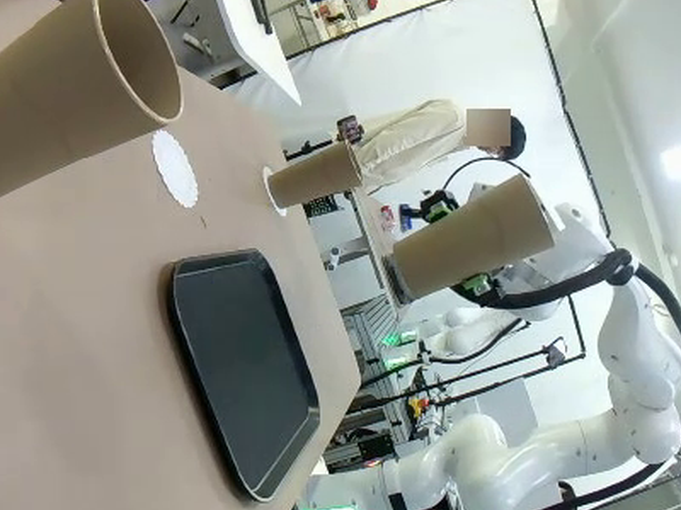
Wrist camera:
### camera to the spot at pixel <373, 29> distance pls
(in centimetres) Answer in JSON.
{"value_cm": 442}

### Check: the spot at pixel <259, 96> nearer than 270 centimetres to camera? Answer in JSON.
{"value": false}

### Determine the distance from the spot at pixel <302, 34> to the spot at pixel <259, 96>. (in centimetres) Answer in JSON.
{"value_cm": 76}

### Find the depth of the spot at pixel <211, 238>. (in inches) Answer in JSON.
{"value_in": 29}

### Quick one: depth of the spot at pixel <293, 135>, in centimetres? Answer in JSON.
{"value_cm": 449}

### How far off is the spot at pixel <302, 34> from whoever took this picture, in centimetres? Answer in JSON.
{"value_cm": 484}

